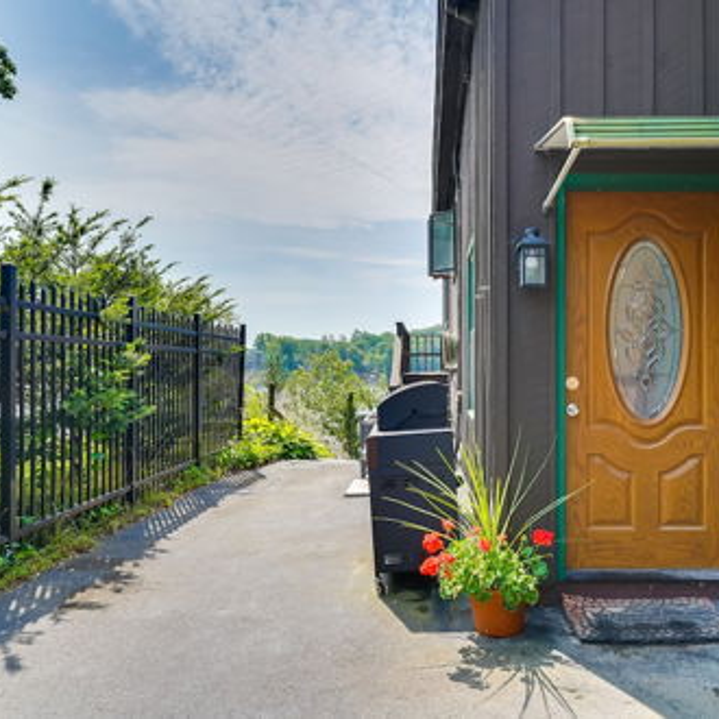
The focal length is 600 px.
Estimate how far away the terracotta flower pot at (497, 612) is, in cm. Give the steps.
Opposite edges: (471, 615), (525, 615)
Real size ≈ 25.9 cm
Apparent size = 525 - 471 = 54 px
Distance = focal length × real size / apparent size = 600 × 25.9 / 54 = 287.8 cm
